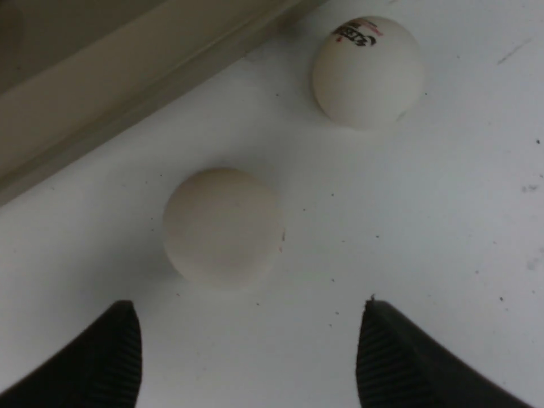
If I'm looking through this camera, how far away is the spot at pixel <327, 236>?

0.190 m

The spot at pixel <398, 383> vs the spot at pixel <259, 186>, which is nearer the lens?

the spot at pixel <398, 383>

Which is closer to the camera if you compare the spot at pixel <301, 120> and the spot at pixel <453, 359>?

the spot at pixel <453, 359>

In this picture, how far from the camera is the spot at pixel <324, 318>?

0.180 m

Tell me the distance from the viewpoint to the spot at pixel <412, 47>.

0.179 m

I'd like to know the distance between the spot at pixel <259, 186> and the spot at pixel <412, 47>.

0.071 m

